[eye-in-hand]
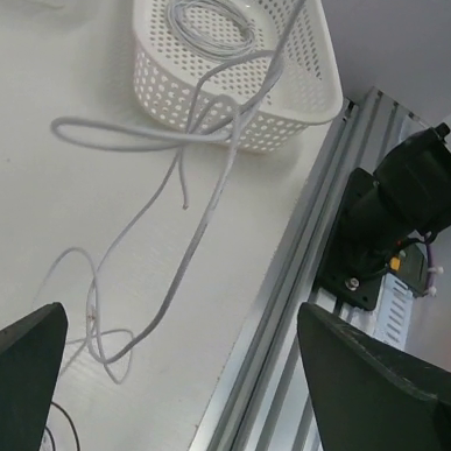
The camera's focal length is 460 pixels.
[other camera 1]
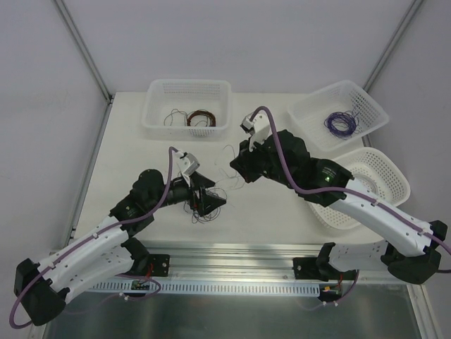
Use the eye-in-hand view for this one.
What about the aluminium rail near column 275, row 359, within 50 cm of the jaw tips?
Yes

